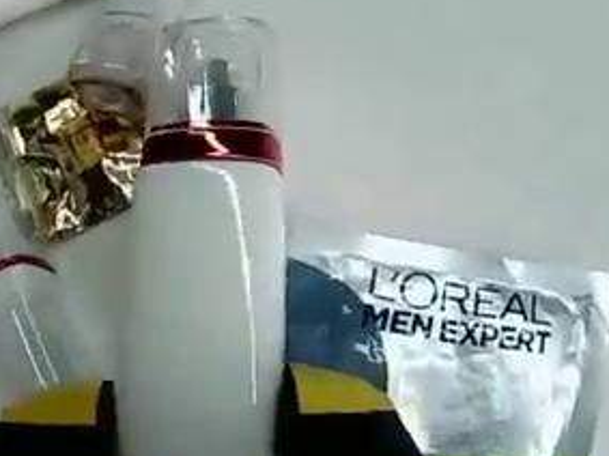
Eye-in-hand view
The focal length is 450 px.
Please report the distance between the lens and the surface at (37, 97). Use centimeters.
about 15.2 cm

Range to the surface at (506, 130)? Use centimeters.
about 15.9 cm

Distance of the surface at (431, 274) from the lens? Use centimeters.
about 14.2 cm

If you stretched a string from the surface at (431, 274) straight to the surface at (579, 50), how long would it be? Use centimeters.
about 13.3 cm

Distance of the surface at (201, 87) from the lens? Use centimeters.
about 11.5 cm

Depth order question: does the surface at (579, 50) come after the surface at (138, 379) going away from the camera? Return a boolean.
true

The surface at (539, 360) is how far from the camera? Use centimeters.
about 13.3 cm

